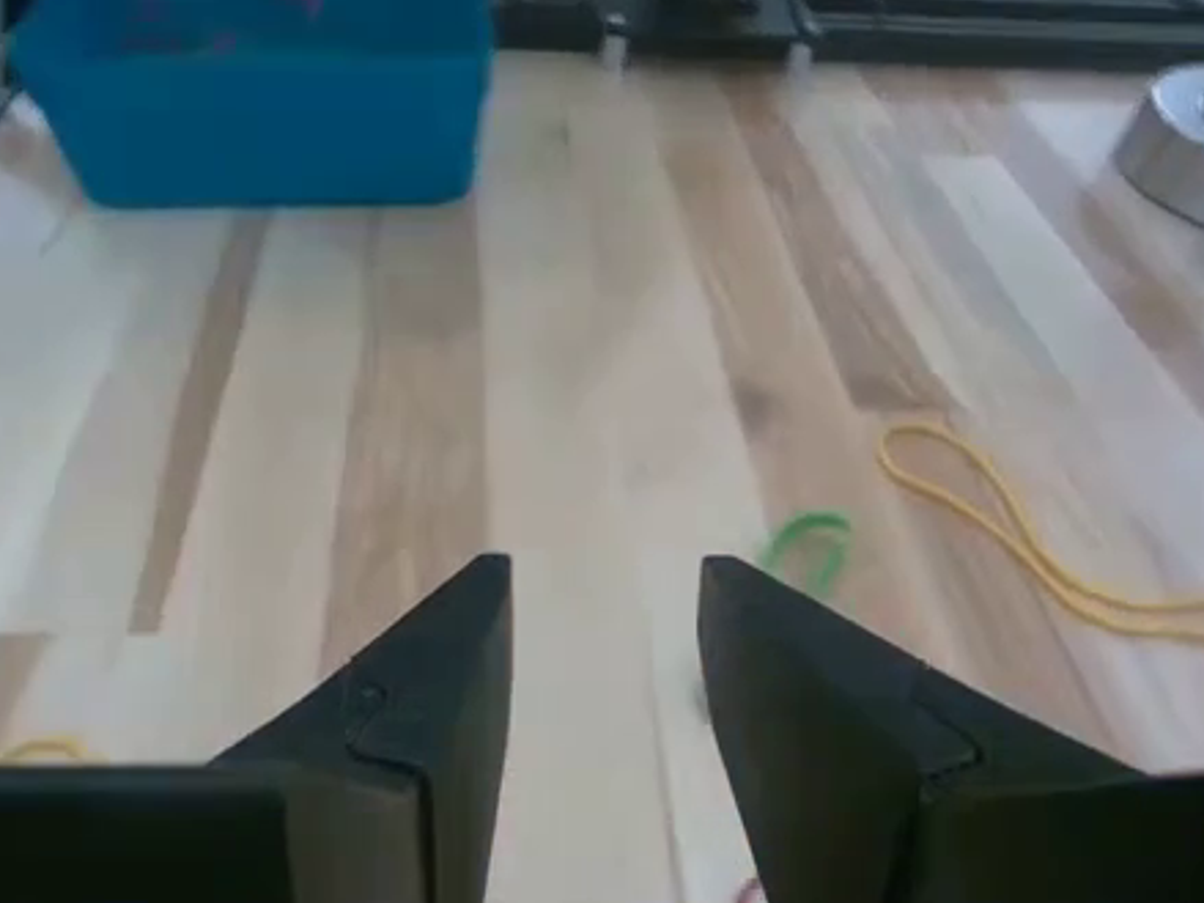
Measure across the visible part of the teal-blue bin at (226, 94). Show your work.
Real size ≈ 17.7 cm
Opposite edges: (17, 75), (489, 75)
Apparent size = 489 − 17 = 472 px
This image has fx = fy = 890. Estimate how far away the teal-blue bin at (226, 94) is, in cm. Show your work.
Distance from the camera = focal length × real size ÷ apparent size = 890 × 17.7 ÷ 472 = 33.4 cm
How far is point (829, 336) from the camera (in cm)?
34.4
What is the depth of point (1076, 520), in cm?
28.6
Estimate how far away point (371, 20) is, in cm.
43.4
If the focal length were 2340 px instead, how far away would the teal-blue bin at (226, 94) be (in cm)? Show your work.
Distance from the camera = focal length × real size ÷ apparent size = 2340 × 17.7 ÷ 472 = 87.8 cm
